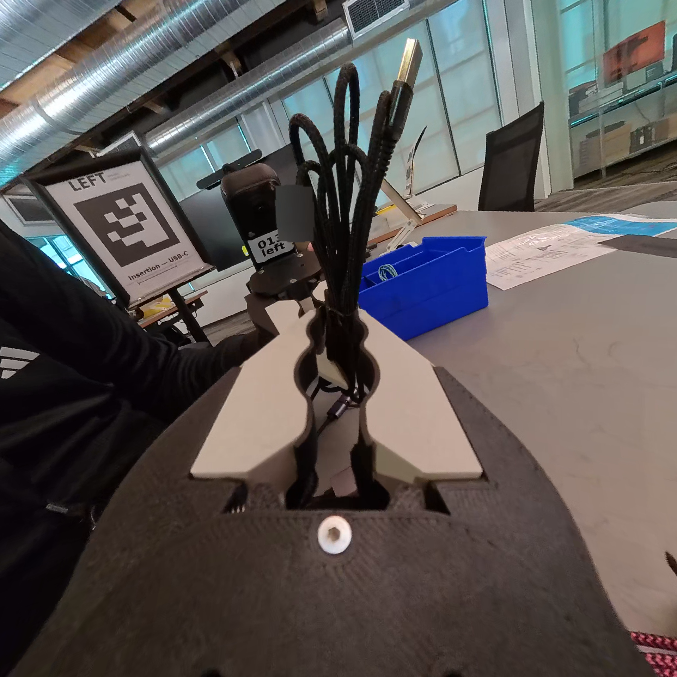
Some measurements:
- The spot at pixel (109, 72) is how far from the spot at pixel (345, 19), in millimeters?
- 2671 mm
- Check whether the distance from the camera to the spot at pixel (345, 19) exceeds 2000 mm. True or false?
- true
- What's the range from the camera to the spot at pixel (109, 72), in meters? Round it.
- 2.53 m
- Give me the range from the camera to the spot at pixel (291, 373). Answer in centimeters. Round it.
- 9 cm
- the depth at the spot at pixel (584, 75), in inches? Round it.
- 145 in
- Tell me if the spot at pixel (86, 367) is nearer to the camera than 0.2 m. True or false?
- false
